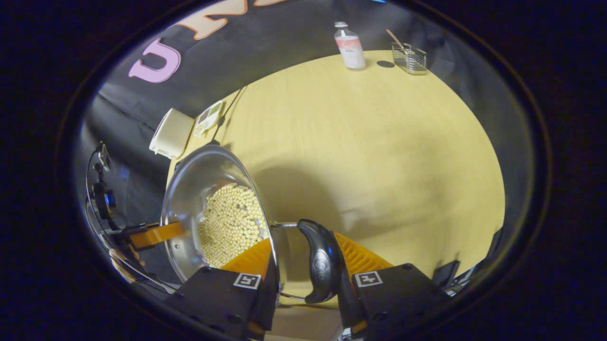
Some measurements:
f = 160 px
What depth would a depth sensor at the camera report for the surface at (334, 197)?
[1] 6cm
[2] 12cm
[3] 3cm
[4] 24cm
=> [4] 24cm
Give me the range from the camera to the surface at (250, 111).
[1] 11cm
[2] 41cm
[3] 21cm
=> [2] 41cm
Length of the straight line joining the surface at (341, 241) and the surface at (402, 126)?
[1] 14cm
[2] 46cm
[3] 25cm
=> [3] 25cm
